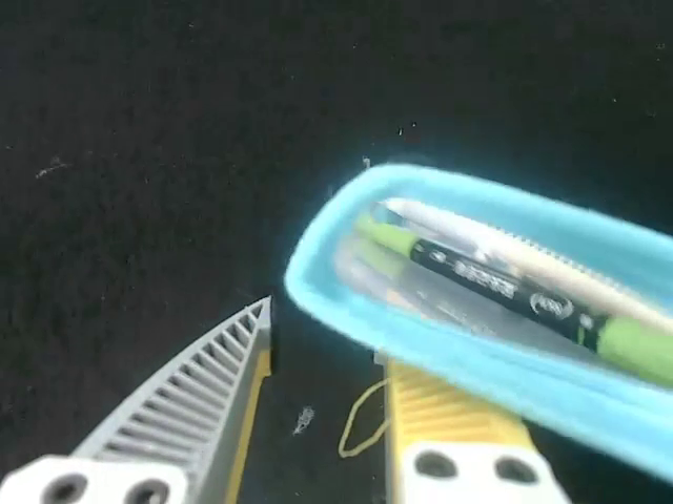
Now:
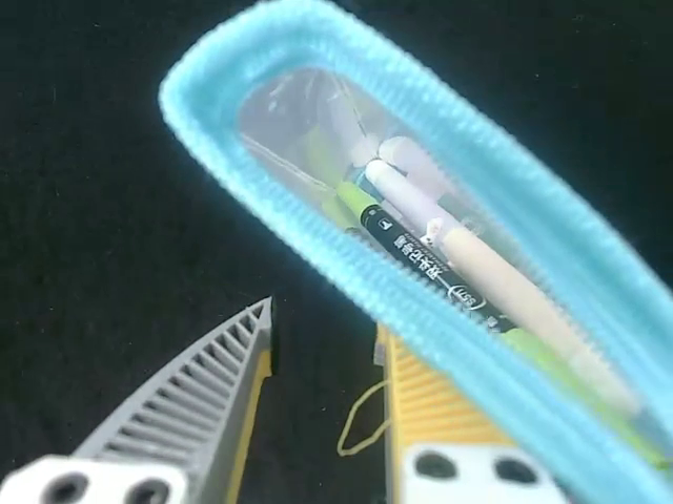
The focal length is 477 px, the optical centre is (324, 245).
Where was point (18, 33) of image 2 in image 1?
[123, 24]
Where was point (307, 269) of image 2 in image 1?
hidden
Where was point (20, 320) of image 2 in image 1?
[110, 292]
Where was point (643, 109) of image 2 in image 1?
out of view
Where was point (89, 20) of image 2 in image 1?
[191, 17]
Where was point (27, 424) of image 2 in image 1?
[110, 390]
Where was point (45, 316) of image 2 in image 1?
[134, 291]
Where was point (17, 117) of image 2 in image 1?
[119, 103]
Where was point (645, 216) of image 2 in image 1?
out of view
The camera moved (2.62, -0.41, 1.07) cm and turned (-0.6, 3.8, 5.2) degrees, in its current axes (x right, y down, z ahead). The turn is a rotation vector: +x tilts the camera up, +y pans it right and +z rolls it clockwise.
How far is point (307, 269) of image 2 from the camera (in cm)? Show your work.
In image 1: hidden, so can't triangulate
Depth ≈ 27.4 cm
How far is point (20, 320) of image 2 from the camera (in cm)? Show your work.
In image 1: (110, 292)
Lens distortion: small
Corrected for the turn = (110, 292) rotated by (0.6, -3.8, -5.2) degrees = (76, 310)
Shift in x = 76 - 20 = 56 px
Pixels from centre = 76 - 324 = -248 px
Depth = (focal length * move right - pixels from centre * move ahead) / shift = (477 * 2.62 - (-248) * 1.07) / 56 = (1249.74 - (-265.36)) / 56 = 1515.1 / 56 = 27.1 cm
